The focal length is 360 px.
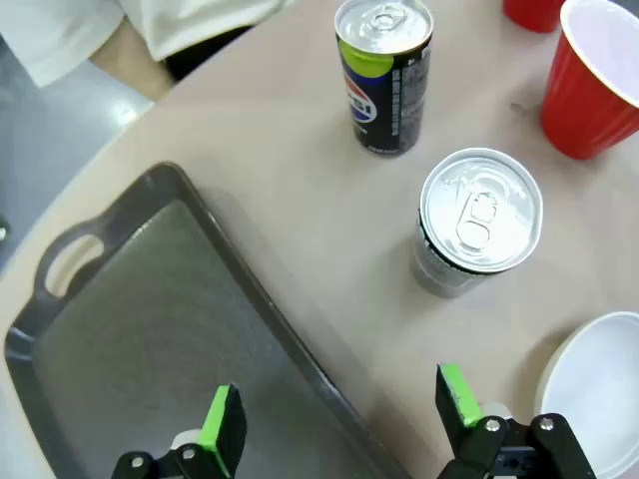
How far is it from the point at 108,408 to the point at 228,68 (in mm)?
289

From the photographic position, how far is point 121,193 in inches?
10.05

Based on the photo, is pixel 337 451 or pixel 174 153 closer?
pixel 337 451

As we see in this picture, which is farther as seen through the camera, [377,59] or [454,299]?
[454,299]

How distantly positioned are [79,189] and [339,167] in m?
0.217

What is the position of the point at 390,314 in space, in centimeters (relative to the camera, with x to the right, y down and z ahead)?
(5.2, 4.4, 22.9)

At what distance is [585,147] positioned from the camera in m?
0.210

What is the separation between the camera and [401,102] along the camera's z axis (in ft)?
0.637

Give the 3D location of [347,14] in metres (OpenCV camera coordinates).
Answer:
(0.019, -0.122, 0.162)

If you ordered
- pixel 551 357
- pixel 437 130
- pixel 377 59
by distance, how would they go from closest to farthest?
pixel 377 59 → pixel 551 357 → pixel 437 130

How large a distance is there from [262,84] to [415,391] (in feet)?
0.836

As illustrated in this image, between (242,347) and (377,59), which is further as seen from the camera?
(242,347)

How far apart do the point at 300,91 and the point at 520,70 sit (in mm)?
204

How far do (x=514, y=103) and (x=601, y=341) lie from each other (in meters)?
0.203

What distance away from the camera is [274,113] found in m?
0.262

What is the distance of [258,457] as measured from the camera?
0.693 ft

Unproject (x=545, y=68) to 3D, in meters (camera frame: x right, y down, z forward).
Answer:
(0.223, -0.171, 0.264)

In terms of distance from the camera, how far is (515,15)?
10.22 inches

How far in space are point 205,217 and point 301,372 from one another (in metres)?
0.121

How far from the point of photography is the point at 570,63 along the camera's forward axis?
160 mm

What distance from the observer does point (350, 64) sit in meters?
0.173

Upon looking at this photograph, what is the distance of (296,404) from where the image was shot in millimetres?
219

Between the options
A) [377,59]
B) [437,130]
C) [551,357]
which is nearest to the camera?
[377,59]
